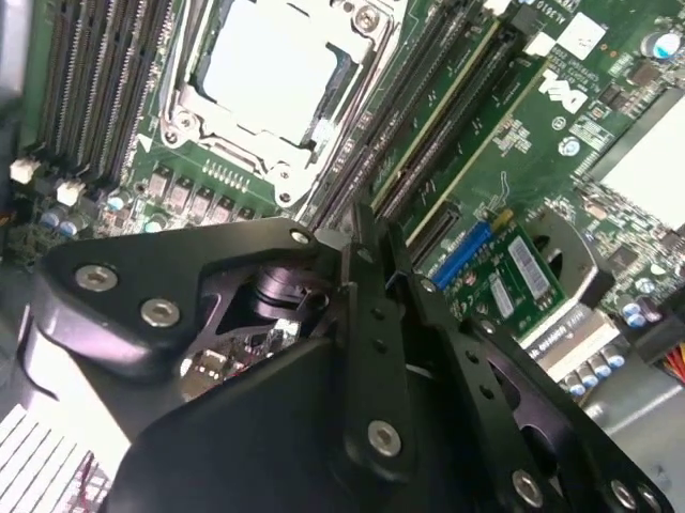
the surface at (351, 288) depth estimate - 103 mm
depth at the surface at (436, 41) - 157 mm
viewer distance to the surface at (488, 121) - 153 mm
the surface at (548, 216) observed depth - 163 mm
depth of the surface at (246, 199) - 199 mm
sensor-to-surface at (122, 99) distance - 177 mm
